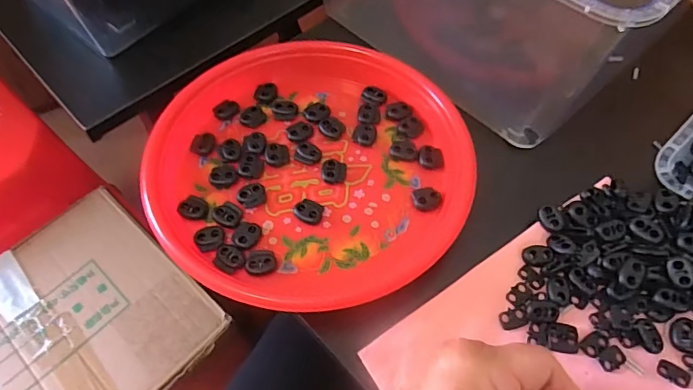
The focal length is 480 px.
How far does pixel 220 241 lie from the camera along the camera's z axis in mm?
336

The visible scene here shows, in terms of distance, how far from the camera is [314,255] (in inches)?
13.26

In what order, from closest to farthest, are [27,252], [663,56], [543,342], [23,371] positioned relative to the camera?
1. [543,342]
2. [663,56]
3. [23,371]
4. [27,252]

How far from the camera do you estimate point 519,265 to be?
13.21 inches

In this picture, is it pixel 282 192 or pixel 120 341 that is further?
pixel 120 341

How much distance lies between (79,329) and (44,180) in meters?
0.258

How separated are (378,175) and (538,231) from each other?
12.3 cm

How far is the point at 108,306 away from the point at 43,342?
3.21 inches

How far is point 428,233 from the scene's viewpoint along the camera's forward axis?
34.0 centimetres

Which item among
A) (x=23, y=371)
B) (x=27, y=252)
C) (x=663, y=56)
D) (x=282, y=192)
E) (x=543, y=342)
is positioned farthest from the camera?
(x=27, y=252)

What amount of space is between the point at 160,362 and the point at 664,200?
0.515m

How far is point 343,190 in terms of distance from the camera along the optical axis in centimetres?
36.7

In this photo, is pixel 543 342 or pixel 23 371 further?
pixel 23 371

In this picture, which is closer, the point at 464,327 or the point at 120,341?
the point at 464,327

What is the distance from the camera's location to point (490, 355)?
22.9 centimetres

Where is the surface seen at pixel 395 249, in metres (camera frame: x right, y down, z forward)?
(0.034, 0.039, 0.339)

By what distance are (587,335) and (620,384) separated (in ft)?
0.105

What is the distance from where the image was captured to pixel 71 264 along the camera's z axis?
601 millimetres

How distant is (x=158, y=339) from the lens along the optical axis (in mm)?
555

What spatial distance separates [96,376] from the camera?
532 millimetres

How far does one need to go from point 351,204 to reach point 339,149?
0.052m

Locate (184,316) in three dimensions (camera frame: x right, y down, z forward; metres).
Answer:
(-0.198, 0.149, 0.572)

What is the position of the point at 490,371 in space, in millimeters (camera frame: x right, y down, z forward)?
(67, 82, 221)
